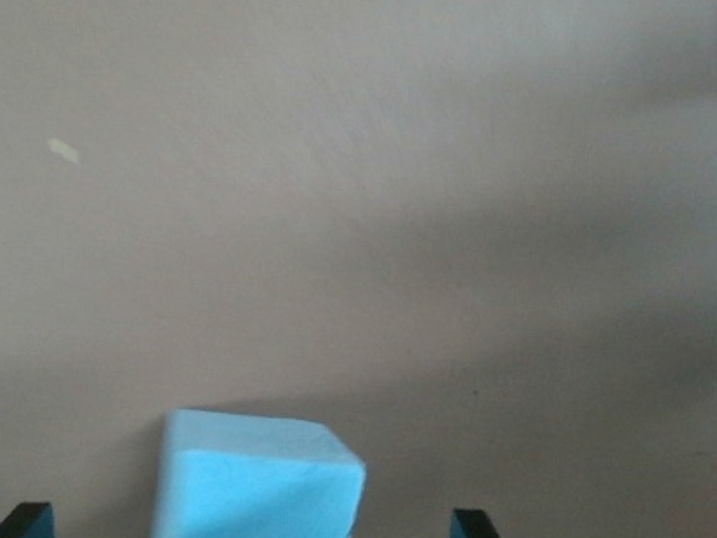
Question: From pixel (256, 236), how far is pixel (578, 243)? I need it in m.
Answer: 0.131 m.

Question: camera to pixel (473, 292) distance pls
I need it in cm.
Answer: 27.0 cm.

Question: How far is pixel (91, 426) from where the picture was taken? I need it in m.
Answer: 0.229 m.

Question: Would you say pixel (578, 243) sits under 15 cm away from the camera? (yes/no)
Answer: No.

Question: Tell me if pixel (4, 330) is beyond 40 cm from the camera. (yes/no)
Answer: No.

